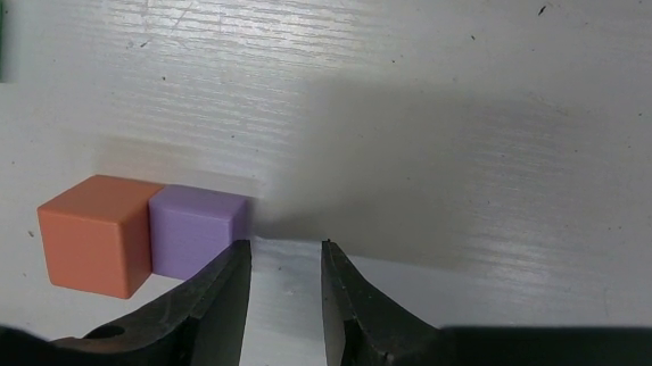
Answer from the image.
With 12 o'clock as straight ahead, which is closer to the direction of the purple cube @ (196, 223) for a viewer in front of the camera looking back at it: 3 o'clock or 9 o'clock?

3 o'clock

In a Ken Burns effect going from the orange block @ (95, 225) to the purple cube @ (196, 223), does the view drift left or right?

right

